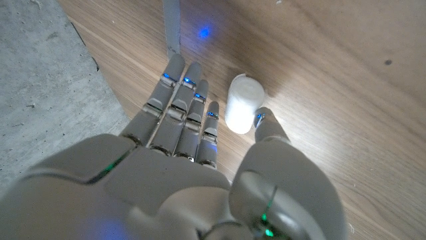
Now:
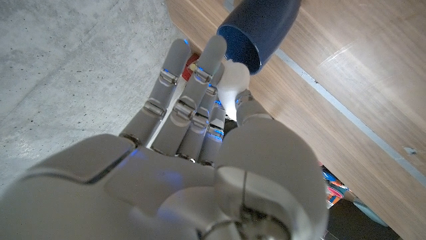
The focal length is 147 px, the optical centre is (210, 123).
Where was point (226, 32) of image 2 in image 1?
hidden
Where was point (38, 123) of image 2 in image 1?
out of view
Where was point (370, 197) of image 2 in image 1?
out of view
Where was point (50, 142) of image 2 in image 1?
out of view
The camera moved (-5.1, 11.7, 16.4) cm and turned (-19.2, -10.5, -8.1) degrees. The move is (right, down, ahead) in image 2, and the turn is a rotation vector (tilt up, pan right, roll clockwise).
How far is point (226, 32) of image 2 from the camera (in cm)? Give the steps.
Match in image 1: hidden, so can't triangulate
Depth by eye ≈ 22.1 cm
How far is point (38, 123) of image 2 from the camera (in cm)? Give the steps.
Match in image 1: out of view, so can't triangulate
Depth by eye ≈ 40.5 cm
